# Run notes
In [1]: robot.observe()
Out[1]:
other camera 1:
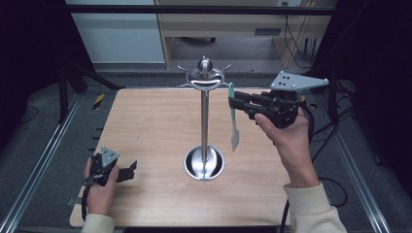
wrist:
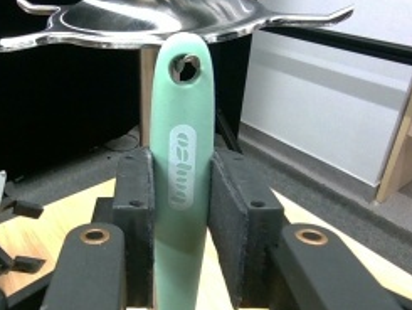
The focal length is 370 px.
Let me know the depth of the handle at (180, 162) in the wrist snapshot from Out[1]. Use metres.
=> 0.10 metres.
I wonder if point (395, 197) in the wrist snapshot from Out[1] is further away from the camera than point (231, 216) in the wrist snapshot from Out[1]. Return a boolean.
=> True
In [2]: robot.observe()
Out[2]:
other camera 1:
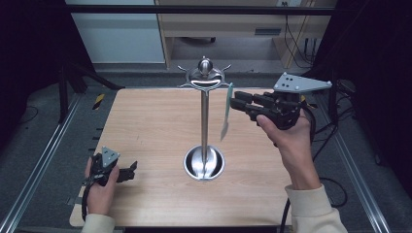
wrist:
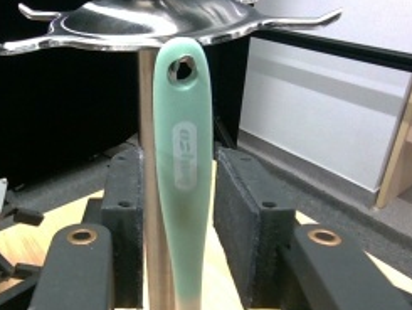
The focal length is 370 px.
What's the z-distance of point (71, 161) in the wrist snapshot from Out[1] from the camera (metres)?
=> 1.73 metres.
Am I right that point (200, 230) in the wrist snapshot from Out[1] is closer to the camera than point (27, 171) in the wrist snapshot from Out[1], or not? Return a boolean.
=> True
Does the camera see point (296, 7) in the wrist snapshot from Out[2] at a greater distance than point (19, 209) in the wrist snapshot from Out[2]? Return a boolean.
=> True
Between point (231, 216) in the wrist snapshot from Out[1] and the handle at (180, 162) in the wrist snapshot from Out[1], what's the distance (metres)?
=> 0.02 metres.
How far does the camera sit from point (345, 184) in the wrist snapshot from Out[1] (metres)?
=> 1.71 metres.
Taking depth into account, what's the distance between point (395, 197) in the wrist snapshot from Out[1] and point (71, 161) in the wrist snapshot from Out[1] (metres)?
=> 1.47 metres.
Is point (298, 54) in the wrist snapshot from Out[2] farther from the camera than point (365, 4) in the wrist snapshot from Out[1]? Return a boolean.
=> True
